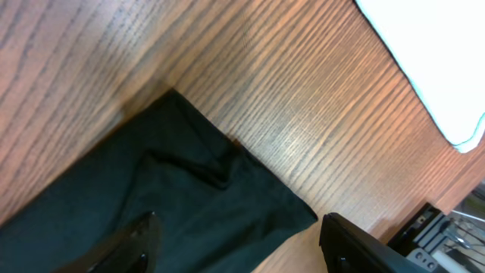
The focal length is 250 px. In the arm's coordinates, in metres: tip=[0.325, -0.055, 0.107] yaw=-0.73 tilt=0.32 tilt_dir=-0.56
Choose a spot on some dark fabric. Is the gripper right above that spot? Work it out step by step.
Dark fabric: at (167, 167)
Going straight down, the gripper lands at: (197, 131)
Offset right in the picture ~ -0.026 m
Offset up in the picture ~ -0.027 m
Picture right, in the arm's axes = (cos(yaw), sin(yaw)) = (cos(-0.73), sin(-0.73)) = (0.745, -0.667)
Picture up, in the arm's axes = (-sin(yaw), cos(yaw)) = (0.667, 0.745)
Move = offset right * picture right + offset up * picture up = -0.026 * (0.745, -0.667) + (-0.027) * (0.667, 0.745) = (-0.037, -0.003) m
New position = tip + move = (0.325, -0.055) + (-0.037, -0.003) = (0.288, -0.058) m
Distance to move = sqrt((-0.037)**2 + (-0.003)**2) = 0.037 m
Lined up (within 0.02 m)? 0.037 >= 0.02, so no
